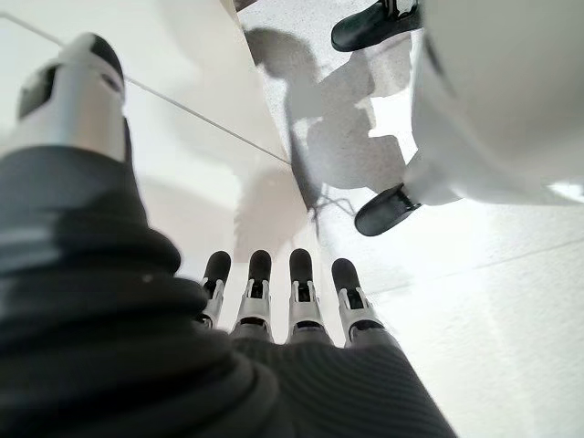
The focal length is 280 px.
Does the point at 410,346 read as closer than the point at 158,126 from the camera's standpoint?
No

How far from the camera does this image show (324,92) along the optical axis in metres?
0.605

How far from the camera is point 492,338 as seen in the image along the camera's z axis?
51.7 centimetres

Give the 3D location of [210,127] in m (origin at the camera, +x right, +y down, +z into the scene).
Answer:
(-0.059, -0.072, 0.275)

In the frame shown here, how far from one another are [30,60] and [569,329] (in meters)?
0.752

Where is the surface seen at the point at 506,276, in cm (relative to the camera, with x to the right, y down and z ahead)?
(40.9, 12.9, 51.5)

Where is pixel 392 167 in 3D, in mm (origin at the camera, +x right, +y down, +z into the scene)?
(236, -69, 567)

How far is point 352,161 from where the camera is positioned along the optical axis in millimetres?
586

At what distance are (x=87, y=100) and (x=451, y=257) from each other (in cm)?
61.1

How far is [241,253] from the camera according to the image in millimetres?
240

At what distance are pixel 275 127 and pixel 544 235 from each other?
500mm

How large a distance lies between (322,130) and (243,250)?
1.400 ft

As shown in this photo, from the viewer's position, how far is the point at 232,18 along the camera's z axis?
1.764 feet

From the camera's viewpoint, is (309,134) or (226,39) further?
(309,134)

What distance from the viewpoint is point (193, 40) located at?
1.038 ft

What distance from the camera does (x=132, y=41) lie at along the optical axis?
8.17 inches

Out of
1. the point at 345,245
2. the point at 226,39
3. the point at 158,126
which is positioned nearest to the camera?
the point at 158,126

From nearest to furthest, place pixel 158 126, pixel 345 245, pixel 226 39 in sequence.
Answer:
pixel 158 126, pixel 226 39, pixel 345 245

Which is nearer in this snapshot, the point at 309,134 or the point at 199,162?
the point at 199,162

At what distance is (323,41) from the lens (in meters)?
0.611

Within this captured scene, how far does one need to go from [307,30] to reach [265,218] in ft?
1.618

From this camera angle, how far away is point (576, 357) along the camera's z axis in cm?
48.5

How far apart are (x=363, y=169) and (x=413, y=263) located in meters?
0.203
